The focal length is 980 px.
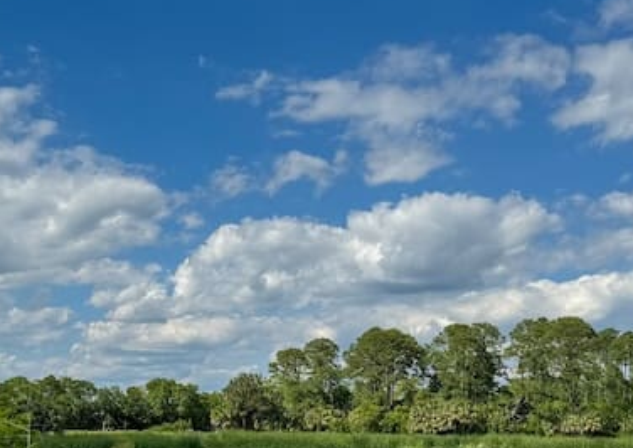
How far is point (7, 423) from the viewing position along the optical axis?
1765 centimetres

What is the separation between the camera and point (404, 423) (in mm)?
47647

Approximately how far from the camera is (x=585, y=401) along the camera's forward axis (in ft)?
166

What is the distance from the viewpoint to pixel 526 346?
55215 millimetres

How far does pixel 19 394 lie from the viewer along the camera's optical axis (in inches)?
876

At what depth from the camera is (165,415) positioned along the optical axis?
56296 millimetres

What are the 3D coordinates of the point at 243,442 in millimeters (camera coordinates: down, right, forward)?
(7256, -2423, 31928)

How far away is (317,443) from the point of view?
2658 centimetres

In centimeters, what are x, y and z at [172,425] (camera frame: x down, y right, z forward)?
(1113, -792, 5278)

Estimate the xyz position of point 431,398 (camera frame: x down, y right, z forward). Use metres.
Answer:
(9.42, 6.11, 52.83)

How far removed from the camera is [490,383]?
178ft

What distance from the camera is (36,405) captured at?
108 ft
